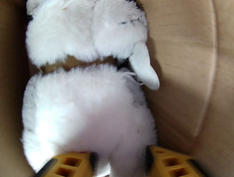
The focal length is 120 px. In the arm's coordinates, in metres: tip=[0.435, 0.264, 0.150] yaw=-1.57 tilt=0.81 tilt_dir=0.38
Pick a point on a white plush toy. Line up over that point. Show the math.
White plush toy: at (87, 116)
Going straight down, the gripper lands at: (123, 150)
Gap right in the image ~ -0.017 m
Gap up in the image ~ 0.026 m
Image right, in the arm's axes = (cos(yaw), sin(yaw)) = (cos(-1.57), sin(-1.57)) = (0.001, -1.000)
Image up, in the arm's axes = (-sin(yaw), cos(yaw)) = (1.000, 0.001)
Move = gap right * image right + gap up * image up = -0.017 * (0.001, -1.000) + 0.026 * (1.000, 0.001) = (0.026, 0.017) m
New position = tip + move = (0.435, 0.264) + (0.026, 0.017) = (0.461, 0.281) m
Length of the move = sqrt(0.026**2 + 0.017**2) = 0.031 m
Already lined up (within 0.02 m)? 0.031 >= 0.02, so no
